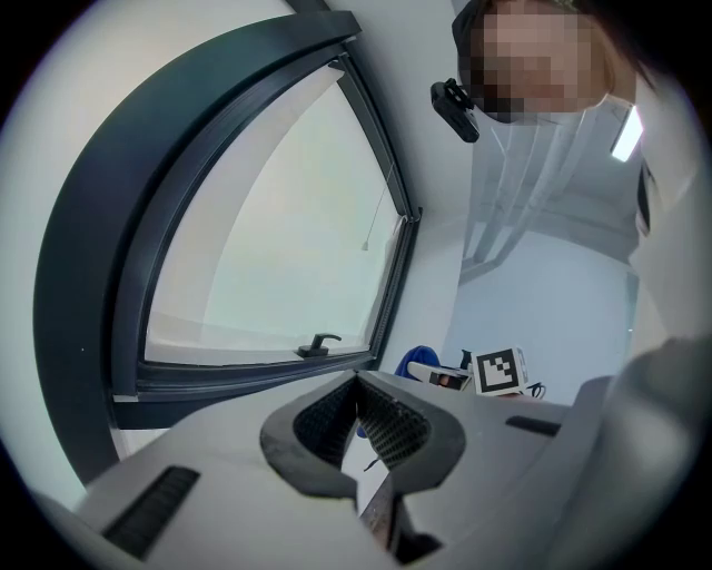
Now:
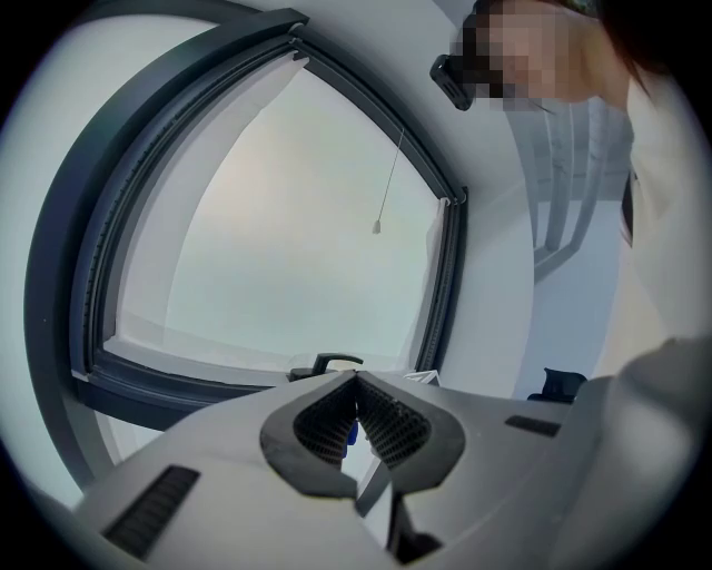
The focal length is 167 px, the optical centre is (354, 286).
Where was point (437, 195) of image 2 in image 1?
[399, 212]
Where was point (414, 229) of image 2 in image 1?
[379, 240]
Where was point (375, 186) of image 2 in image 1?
[361, 205]
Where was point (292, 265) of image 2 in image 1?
[304, 267]
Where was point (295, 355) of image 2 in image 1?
[298, 336]
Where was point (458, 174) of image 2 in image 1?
[419, 197]
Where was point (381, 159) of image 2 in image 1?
[368, 181]
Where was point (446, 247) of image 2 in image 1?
[398, 255]
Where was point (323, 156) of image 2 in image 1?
[333, 176]
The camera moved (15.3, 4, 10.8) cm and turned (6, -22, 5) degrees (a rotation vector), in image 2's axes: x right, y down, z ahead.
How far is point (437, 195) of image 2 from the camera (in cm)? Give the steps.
In image 1: (399, 212)
Lens distortion: too large to triangulate
Depth by eye ≈ 60.8 cm
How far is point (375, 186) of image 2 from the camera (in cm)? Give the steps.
In image 1: (361, 205)
Lens distortion: too large to triangulate
Depth by eye ≈ 41.9 cm
